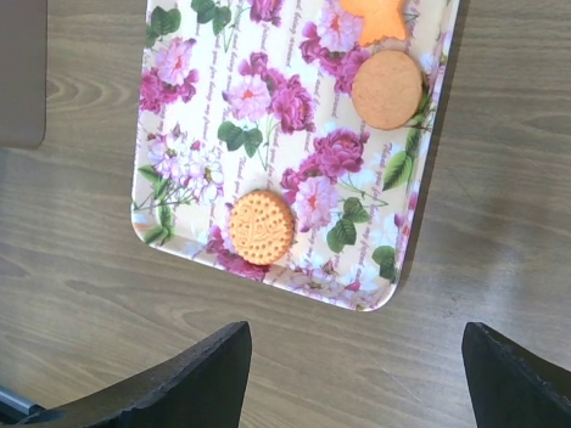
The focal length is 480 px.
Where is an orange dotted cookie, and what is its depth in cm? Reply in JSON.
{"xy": [262, 220], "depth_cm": 31.1}
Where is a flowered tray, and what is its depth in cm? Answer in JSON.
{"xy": [251, 65], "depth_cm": 30.9}
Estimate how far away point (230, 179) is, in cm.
32.9
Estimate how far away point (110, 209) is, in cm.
38.5
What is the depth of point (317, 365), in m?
0.329
